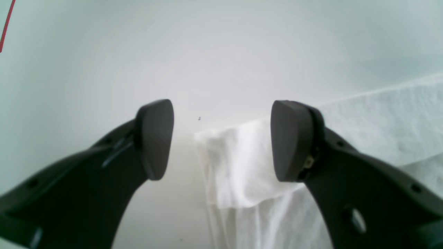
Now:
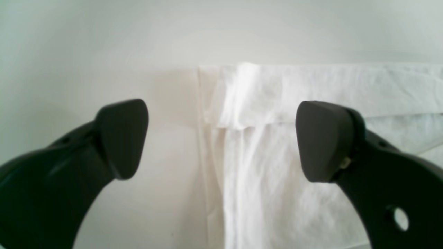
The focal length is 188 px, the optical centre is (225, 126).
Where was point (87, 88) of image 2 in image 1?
[95, 112]
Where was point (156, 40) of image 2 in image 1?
[143, 53]
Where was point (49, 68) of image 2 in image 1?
[66, 104]
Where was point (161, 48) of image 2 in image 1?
[148, 58]
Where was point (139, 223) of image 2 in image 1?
[154, 227]
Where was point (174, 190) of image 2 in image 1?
[180, 189]
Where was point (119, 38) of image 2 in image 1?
[113, 62]
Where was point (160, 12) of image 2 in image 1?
[142, 29]
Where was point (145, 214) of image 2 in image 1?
[158, 217]
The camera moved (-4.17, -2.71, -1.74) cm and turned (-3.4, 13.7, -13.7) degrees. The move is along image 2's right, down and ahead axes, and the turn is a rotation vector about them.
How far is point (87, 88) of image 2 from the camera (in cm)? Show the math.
In image 1: (95, 112)
Lens distortion: small
Corrected for the turn = (95, 112) rotated by (3.4, -13.7, 13.7) degrees = (23, 52)
Shift in x = 23 - 87 = -64 px
Pixels from centre = 23 - 225 = -202 px
Depth = (focal length * move right - pixels from centre * move ahead) / shift = (188 * (-4.17) - (-202) * (-1.74)) / (-64) = (-783.96 - 351.48) / (-64) = -1135.44 / (-64) = 17.7 cm
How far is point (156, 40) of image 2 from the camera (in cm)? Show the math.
In image 1: (143, 53)
Lens distortion: small
Corrected for the turn = (143, 53) rotated by (3.4, -13.7, 13.7) degrees = (105, 2)
Shift in x = 105 - 156 = -51 px
Pixels from centre = 105 - 225 = -120 px
Depth = (focal length * move right - pixels from centre * move ahead) / shift = (188 * (-4.17) - (-120) * (-1.74)) / (-51) = (-783.96 - 208.8) / (-51) = -992.76 / (-51) = 19.5 cm
